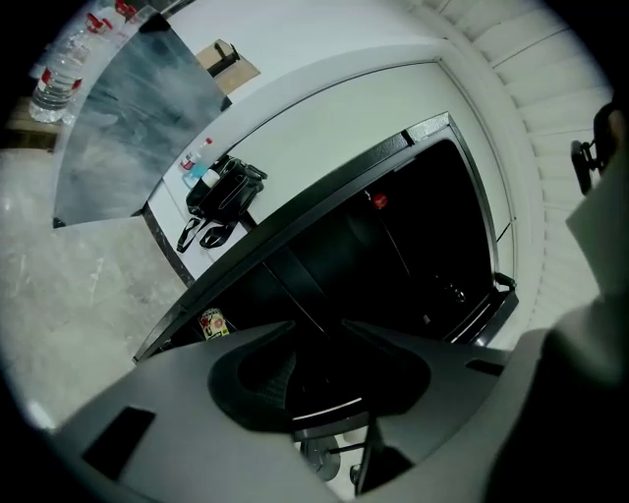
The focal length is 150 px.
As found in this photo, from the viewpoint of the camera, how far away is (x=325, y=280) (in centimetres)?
51.5

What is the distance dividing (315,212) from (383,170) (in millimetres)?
93

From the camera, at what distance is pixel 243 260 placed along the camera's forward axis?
0.532 ft

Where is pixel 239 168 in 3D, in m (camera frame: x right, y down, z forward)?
(-0.315, -0.334, 0.515)

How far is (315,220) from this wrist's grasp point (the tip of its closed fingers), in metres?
0.100

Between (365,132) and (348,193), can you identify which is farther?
(365,132)

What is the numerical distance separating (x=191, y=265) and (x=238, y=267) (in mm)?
756

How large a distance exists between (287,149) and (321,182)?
30.92 inches

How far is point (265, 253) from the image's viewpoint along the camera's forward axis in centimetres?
16.4

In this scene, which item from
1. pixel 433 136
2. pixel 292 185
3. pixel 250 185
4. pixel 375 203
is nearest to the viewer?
pixel 433 136

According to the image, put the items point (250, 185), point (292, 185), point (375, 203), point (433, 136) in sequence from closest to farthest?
point (433, 136) < point (375, 203) < point (250, 185) < point (292, 185)

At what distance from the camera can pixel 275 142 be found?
722mm

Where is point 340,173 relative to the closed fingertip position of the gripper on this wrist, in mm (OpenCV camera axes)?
(17, -137, 37)

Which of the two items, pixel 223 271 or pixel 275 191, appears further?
pixel 275 191

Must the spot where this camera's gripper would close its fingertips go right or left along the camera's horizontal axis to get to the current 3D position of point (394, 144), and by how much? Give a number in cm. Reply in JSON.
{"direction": "right", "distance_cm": 8.3}

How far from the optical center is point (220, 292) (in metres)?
0.171

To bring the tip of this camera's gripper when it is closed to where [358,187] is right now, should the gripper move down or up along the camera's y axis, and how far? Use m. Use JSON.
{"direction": "up", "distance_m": 0.123}

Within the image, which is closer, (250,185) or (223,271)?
(223,271)

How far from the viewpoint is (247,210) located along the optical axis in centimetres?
79.4

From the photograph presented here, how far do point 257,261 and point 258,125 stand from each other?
3.193 feet

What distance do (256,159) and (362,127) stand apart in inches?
25.64

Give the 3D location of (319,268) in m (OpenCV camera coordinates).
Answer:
(0.009, 0.062, 0.507)

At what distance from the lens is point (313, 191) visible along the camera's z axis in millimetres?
150

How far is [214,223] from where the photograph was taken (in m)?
0.634

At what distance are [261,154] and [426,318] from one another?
1012 mm

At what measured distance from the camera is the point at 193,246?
627 mm

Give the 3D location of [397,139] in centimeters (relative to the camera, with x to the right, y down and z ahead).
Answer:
(9.6, -13.5, 14.0)
